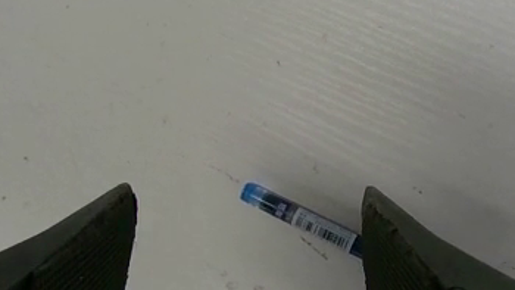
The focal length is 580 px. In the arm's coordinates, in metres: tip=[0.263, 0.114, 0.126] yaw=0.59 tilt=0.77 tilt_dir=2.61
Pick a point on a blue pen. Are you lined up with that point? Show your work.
Blue pen: at (315, 224)
Where the gripper would land, going straight down: (357, 122)
Gap right in the image ~ -0.017 m
Gap up in the image ~ -0.047 m
Image right, in the arm's axes = (cos(yaw), sin(yaw)) = (cos(0.59), sin(0.59)) = (0.831, 0.556)
Image up, in the arm's axes = (-sin(yaw), cos(yaw)) = (-0.556, 0.831)
Move = gap right * image right + gap up * image up = -0.017 * (0.831, 0.556) + (-0.047) * (-0.556, 0.831) = (0.012, -0.049) m
Goal = tip + move = (0.263, 0.114) + (0.012, -0.049) = (0.275, 0.065) m
Distance to move = sqrt(0.012**2 + (-0.049)**2) = 0.050 m
Lined up (within 0.02 m)? 0.050 >= 0.02, so no
